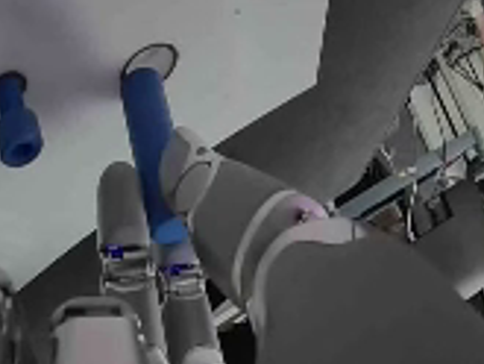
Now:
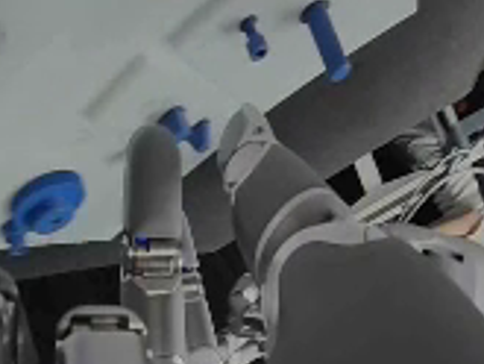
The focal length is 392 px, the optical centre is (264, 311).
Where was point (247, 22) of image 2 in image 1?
[2, 83]
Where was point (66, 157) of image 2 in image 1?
out of view
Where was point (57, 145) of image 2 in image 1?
out of view
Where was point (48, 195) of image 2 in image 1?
out of view
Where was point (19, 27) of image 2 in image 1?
out of view
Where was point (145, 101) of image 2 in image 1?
out of view
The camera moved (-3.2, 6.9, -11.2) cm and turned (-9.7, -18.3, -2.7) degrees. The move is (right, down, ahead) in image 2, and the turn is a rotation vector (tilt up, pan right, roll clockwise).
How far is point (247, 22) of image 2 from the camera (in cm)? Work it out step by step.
Match in image 1: (2, 83)
Lens distortion: too large to triangulate
Depth: about 21.1 cm
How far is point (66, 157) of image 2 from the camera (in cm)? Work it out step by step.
Match in image 1: out of view, so can't triangulate
Depth: about 25.3 cm
